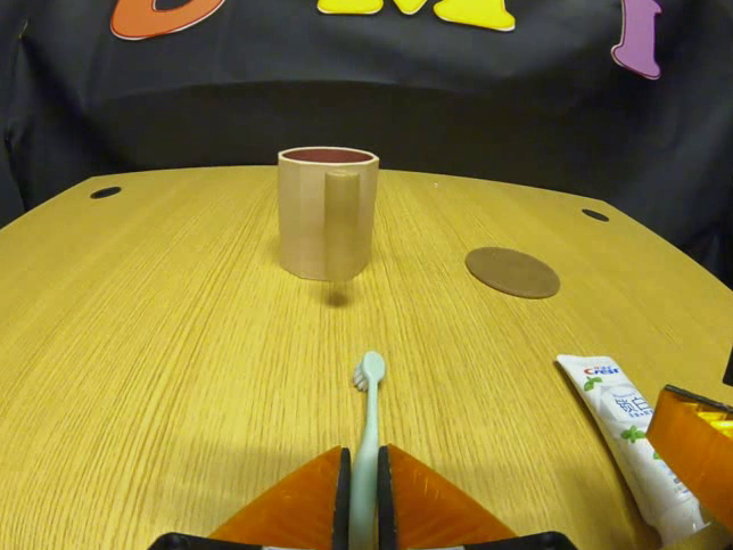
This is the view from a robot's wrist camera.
What depth would a depth sensor at the camera report for point (496, 378)? I need it in cm.
About 19.4 cm from the camera.
Is point (232, 293) in excess of 10 cm from the lens?
yes
Compute the depth of point (283, 461) in camera coordinates. I need it in cm.
About 13.7 cm from the camera.
